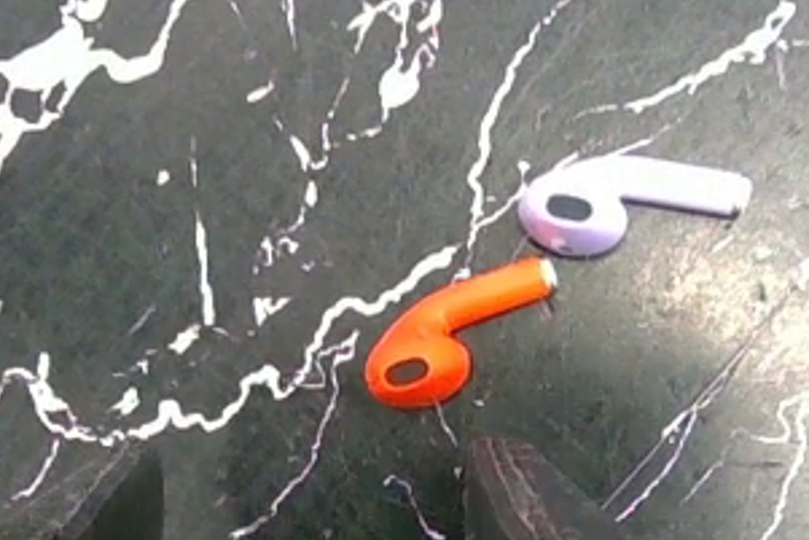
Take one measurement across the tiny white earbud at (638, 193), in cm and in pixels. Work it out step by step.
Real size ≈ 3.0 cm
Edges: (521, 227), (720, 170)
Size in pixels = √((720 − 521)² + (227 − 170)²) = 207 px
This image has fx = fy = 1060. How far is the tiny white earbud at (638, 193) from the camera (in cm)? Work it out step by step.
Distance from the camera = focal length × real size ÷ size in pixels = 1060 × 3.0 ÷ 207 = 15.4 cm
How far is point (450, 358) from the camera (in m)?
0.16
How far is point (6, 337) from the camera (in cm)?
18.7
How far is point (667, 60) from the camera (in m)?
0.16
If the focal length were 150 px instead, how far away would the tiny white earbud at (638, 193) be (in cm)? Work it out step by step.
Distance from the camera = focal length × real size ÷ size in pixels = 150 × 3.0 ÷ 207 = 2.2 cm
